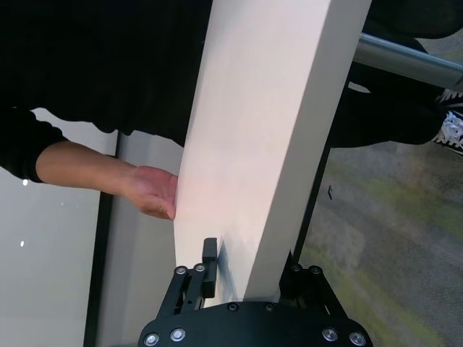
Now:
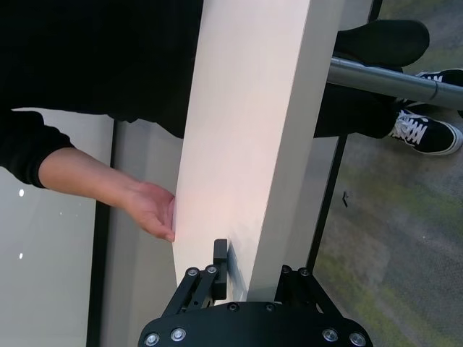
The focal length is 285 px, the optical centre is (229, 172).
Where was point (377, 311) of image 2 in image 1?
[353, 293]
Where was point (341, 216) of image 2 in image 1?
[326, 208]
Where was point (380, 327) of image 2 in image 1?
[354, 306]
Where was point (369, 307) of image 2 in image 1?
[346, 289]
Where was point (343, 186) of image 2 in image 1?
[329, 180]
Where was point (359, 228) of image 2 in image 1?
[340, 219]
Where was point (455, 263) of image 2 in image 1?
[416, 246]
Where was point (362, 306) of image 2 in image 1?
[340, 288]
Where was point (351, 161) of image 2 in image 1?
[337, 157]
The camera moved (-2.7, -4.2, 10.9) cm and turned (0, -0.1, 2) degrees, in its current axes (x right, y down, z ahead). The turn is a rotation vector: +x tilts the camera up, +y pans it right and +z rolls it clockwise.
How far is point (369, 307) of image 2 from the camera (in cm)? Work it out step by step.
In image 1: (346, 289)
Lens distortion: small
With the camera's turn undone = (346, 289) rotated by (0, 0.1, -2) degrees = (351, 285)
Disparity in y = 285 - 307 = -22 px
Pixels from centre = 285 - 172 = 113 px
Depth = (focal length * move down - pixels from centre * move ahead) / disparity = (285 * (-4.2) - 113 * 10.9) / (-22) = (-1197 - 1231.7) / (-22) = -2428.7 / (-22) = 110.4 cm
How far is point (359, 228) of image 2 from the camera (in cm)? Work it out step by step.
In image 1: (340, 219)
Lens distortion: small
With the camera's turn undone = (340, 219) rotated by (0, 0.1, -2) degrees = (342, 215)
Disparity in x = 342 - 359 = -17 px
Pixels from centre = 342 - 229 = 113 px
Depth = (focal length * move right - pixels from centre * move ahead) / disparity = (285 * (-2.7) - 113 * 10.9) / (-17) = (-769.5 - 1231.7) / (-17) = -2001.2 / (-17) = 117.7 cm
